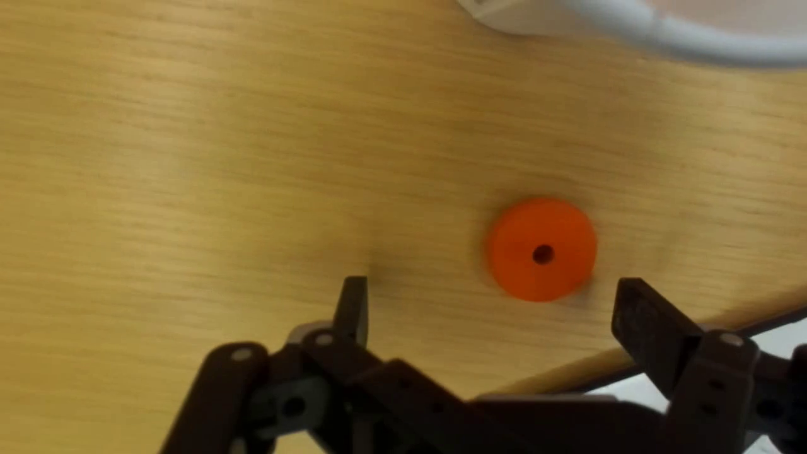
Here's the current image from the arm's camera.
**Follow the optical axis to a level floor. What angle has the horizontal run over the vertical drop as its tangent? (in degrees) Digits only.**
16

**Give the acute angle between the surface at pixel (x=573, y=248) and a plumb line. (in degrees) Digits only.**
88

